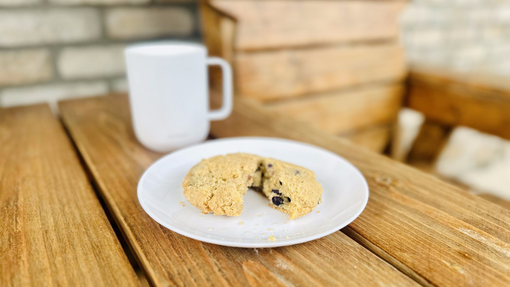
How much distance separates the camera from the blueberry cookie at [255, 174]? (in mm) 386 mm.
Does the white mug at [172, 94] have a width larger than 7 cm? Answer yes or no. Yes.
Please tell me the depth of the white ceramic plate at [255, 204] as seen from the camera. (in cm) 36.8 cm.
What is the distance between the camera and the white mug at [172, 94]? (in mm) 455 mm.
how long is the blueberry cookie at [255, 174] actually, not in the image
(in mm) 107 mm.
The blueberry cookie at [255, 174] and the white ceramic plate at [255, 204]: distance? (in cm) 2.8 cm.
